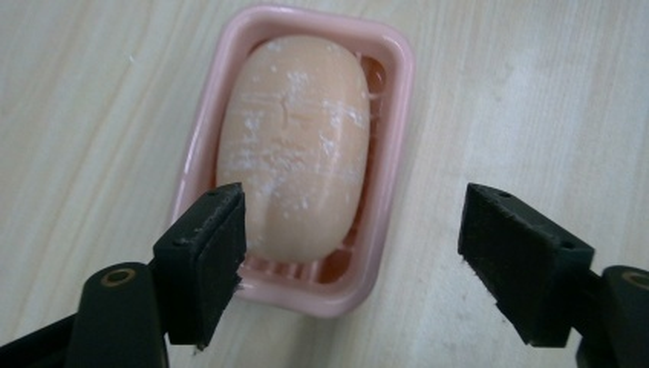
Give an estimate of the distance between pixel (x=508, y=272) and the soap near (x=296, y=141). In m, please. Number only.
0.078
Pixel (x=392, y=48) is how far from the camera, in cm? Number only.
14.4
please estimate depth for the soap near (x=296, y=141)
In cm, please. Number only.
12.1
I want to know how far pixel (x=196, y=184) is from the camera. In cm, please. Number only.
13.8
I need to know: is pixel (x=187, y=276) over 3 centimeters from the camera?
Yes.
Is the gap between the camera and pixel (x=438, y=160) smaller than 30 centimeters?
Yes.
